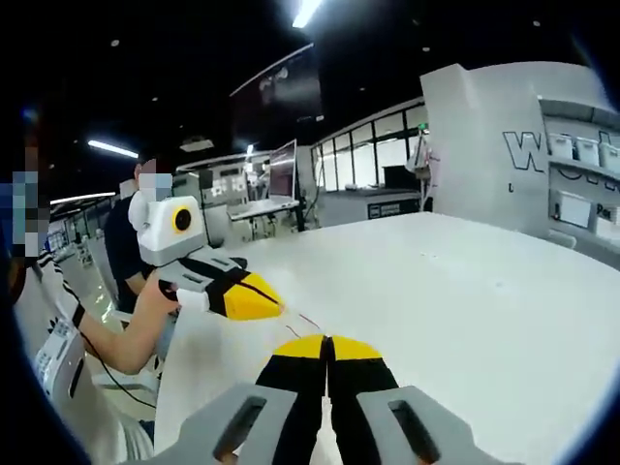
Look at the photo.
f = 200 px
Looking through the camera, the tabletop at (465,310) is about 10.7 in away.
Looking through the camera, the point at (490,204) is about 77.5 in away.
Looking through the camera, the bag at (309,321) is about 12.2 in away.
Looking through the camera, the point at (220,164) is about 176.5 in away.
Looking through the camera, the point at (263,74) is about 25.9 in away.
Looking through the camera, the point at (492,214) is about 77.6 in away.
